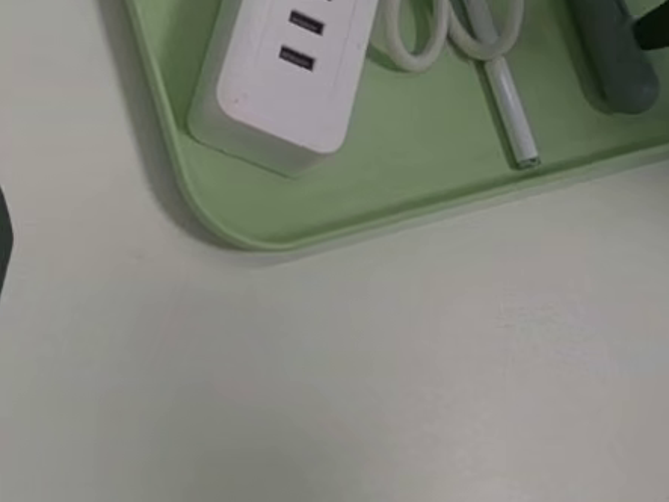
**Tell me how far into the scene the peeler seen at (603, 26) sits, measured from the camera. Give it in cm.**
41.4 cm

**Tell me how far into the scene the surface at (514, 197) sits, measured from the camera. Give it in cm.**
40.0 cm

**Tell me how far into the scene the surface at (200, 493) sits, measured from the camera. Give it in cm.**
32.1 cm

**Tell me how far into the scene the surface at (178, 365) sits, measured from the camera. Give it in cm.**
32.6 cm

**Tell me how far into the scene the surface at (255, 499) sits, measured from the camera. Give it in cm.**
32.9 cm

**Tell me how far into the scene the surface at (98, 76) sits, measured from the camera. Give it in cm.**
33.3 cm

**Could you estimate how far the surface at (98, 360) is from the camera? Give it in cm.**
31.5 cm

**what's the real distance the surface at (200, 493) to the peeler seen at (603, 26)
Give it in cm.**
25.3 cm

